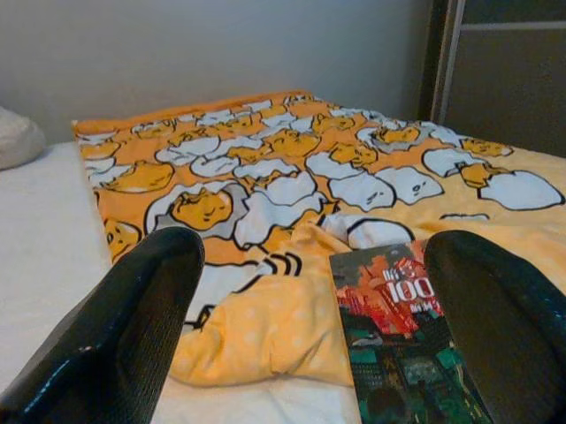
Operator: Tell me the distance between the camera and the spot at [235, 312]. Use millimetres. Roughly is fine.
Robot: Close to 354 millimetres.
Operator: Tell me the distance between the camera and the spot at [255, 119]. Use millimetres. Roughly is fine.
Robot: Close to 1012 millimetres.
Operator: Tell me the distance between the camera and the spot at [215, 280]. Use millimetres. Roughly is fine.
Robot: Close to 430 millimetres.
Operator: Tell me the distance between the camera and the spot at [274, 334]. Use millimetres. Roughly is fine.
Robot: Close to 331 millimetres.
Operator: Tell me the distance between the camera and the spot at [87, 144]. Use millimetres. Roughly is fine.
Robot: Close to 903 millimetres.
Operator: Tell me the distance between the camera and the spot at [358, 237]. Use millimetres. Roughly is fine.
Robot: Close to 429 millimetres.
Operator: How distant is the spot at [358, 237] from the spot at [274, 334]? Use millimetres. Roughly is fine.
Robot: ~161 millimetres
